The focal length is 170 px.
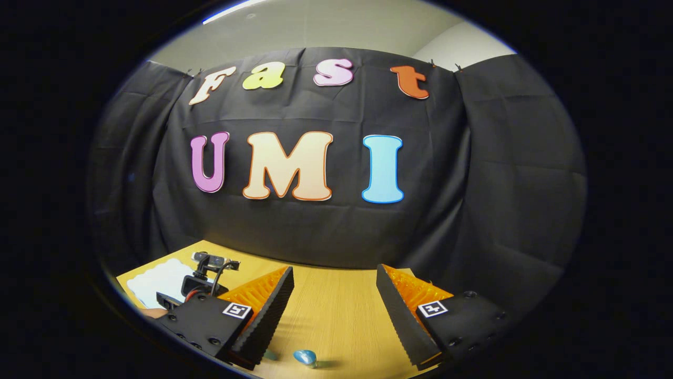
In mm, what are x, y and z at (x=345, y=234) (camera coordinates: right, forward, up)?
(35, 642, -182)

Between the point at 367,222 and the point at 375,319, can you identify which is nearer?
the point at 375,319

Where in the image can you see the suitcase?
(154,282)

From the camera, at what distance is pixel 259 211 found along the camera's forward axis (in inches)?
24.74

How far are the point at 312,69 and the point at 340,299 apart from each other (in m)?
1.136

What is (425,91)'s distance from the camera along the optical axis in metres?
0.612

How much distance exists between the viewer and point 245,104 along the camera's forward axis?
59.1 cm

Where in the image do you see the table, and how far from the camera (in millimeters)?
(336, 315), 399 millimeters

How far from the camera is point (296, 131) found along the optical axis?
0.616m

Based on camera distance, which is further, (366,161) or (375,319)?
(366,161)

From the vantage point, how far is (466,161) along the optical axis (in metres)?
0.613

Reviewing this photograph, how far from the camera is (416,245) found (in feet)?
2.276

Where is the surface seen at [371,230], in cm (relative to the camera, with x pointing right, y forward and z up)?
(13.7, 64.2, -16.8)

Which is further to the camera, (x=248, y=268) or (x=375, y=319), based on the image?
(x=248, y=268)

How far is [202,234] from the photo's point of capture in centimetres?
65.9

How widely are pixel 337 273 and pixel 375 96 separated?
2.956 feet

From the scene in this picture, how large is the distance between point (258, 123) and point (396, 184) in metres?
0.634

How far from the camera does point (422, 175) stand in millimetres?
629

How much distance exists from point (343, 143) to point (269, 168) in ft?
1.007
